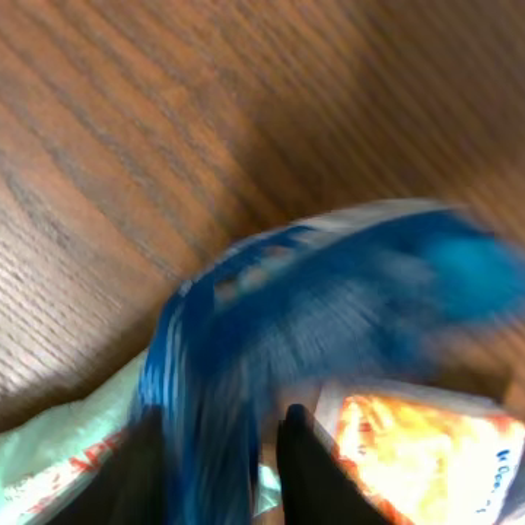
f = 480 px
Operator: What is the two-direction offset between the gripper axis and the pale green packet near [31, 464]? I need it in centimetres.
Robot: It's 5.6 cm to the left and 4.6 cm down.
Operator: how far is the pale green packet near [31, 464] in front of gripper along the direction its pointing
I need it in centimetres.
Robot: 3.1 cm.
